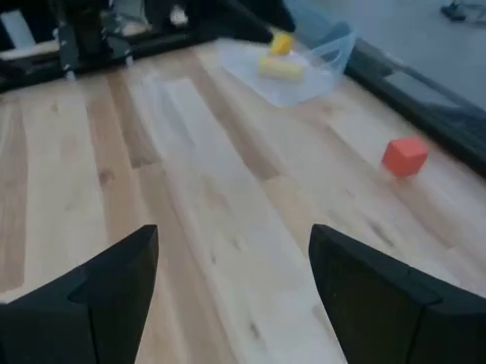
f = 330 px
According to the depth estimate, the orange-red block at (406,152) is 0.359 m from the camera.
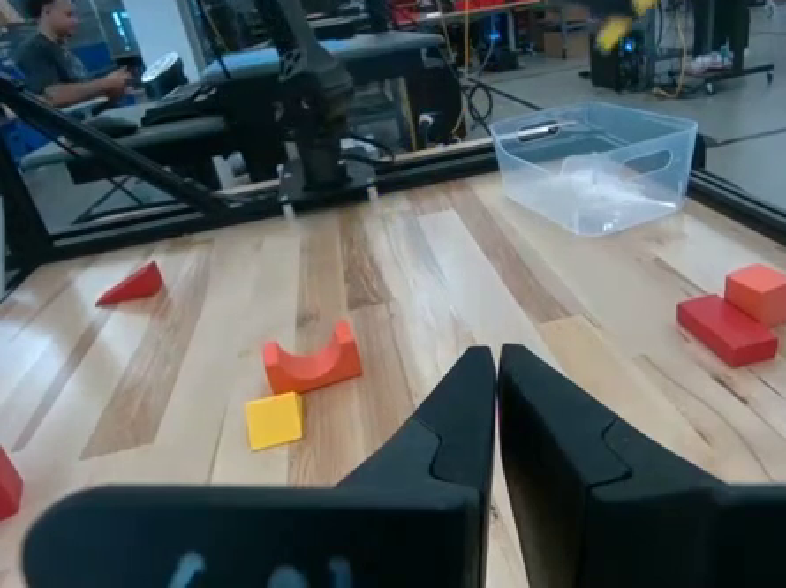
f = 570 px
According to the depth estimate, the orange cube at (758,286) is 0.369 m from the camera.
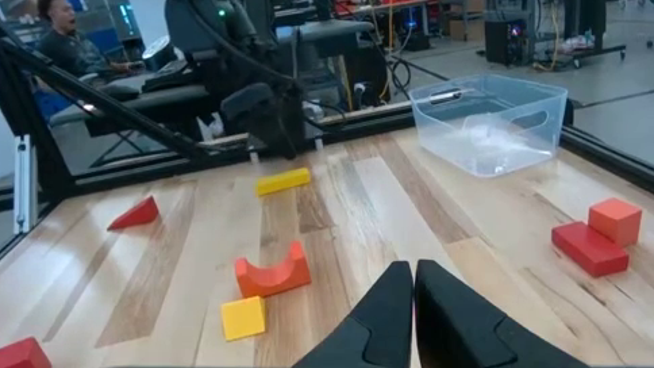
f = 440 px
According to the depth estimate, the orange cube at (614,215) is 0.369 m from the camera.
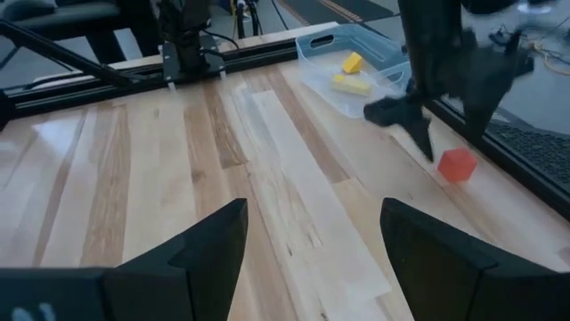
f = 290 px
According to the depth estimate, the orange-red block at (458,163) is 0.365 m from the camera.
